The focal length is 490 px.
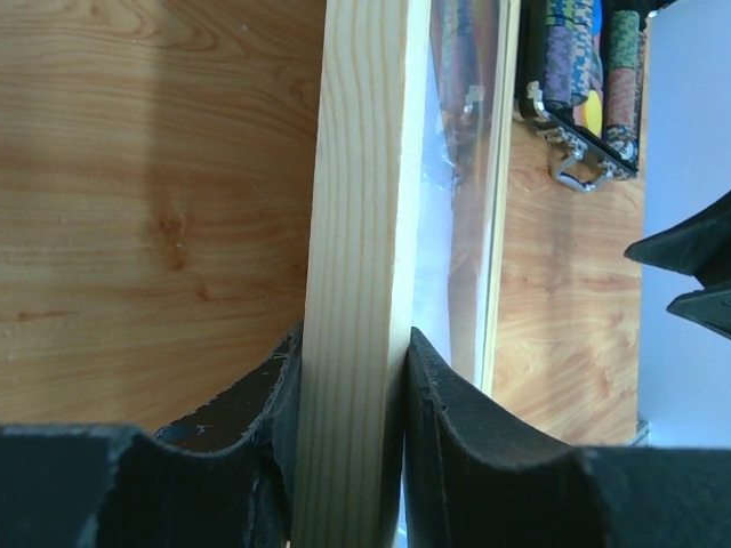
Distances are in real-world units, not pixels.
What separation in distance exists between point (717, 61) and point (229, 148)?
0.851 m

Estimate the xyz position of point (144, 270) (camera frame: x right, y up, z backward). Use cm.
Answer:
(-10.0, 0.2, -22.2)

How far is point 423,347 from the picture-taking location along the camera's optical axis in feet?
0.394

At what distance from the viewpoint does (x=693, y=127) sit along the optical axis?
79.7cm

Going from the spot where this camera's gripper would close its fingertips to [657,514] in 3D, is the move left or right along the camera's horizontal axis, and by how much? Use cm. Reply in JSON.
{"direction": "right", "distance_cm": 2.2}

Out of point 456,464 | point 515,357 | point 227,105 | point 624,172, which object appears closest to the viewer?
point 456,464

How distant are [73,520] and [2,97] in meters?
0.209

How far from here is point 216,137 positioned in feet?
0.809

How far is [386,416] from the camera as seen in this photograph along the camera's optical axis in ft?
0.357

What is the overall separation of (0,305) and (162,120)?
0.103 meters

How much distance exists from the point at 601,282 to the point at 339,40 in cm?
63.7

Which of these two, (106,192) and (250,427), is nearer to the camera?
(250,427)

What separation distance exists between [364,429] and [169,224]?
16.2 cm

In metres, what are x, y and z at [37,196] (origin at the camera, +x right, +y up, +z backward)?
(-0.129, 0.030, -0.190)

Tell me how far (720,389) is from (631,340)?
0.183m

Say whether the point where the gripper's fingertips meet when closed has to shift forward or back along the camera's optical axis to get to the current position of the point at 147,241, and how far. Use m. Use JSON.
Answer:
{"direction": "forward", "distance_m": 0.074}

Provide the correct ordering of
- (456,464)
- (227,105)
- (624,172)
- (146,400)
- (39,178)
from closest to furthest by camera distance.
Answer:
1. (456,464)
2. (39,178)
3. (146,400)
4. (227,105)
5. (624,172)

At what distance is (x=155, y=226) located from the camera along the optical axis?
0.740 feet

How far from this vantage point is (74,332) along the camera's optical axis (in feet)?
0.661

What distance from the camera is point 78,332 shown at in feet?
0.664

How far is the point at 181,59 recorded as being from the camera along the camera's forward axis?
0.760ft

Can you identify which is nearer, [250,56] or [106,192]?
[106,192]

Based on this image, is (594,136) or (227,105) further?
(594,136)

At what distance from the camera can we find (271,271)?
10.74 inches

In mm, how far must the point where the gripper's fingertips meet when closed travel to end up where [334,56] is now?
78

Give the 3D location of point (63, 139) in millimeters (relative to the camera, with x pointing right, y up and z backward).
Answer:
(-122, 54, -197)

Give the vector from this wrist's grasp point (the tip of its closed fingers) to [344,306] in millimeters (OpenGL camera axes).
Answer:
(-2, 12, 38)
